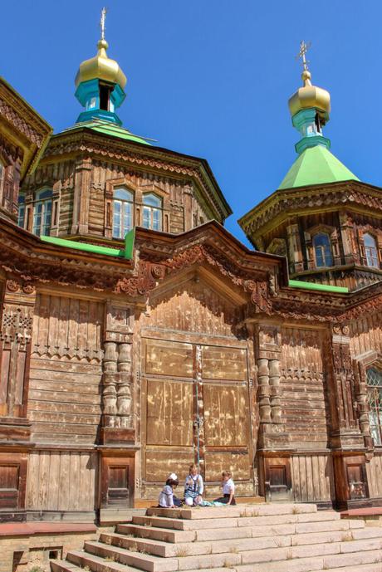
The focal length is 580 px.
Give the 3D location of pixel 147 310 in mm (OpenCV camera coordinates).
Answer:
(-891, 492, 11891)

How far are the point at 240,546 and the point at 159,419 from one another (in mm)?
3795

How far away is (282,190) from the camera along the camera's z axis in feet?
58.6

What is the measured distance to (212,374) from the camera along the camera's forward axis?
481 inches

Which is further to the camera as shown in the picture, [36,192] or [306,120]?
[306,120]

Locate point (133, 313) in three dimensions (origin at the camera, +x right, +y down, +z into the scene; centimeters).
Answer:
(-114, 54, 1145)

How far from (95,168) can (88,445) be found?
8422 mm

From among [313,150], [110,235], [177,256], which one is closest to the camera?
[177,256]

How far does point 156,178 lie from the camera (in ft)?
55.2

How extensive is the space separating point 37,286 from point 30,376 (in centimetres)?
162

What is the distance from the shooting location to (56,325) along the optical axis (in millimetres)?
10719

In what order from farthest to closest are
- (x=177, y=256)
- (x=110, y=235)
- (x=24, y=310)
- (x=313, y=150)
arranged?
(x=313, y=150) → (x=110, y=235) → (x=177, y=256) → (x=24, y=310)

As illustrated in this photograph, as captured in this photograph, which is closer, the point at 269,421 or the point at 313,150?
the point at 269,421

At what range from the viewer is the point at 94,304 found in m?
11.2

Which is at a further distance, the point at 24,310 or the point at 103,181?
the point at 103,181

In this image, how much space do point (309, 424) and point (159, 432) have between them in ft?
12.0

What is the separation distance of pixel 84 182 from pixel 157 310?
5.37 m

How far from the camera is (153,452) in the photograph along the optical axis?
11109 millimetres

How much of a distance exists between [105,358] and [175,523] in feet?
11.7

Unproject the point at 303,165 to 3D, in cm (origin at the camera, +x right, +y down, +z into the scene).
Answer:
(381, -407, 1969)

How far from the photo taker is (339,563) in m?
7.93

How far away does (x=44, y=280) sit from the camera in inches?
418

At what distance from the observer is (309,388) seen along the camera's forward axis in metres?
13.3
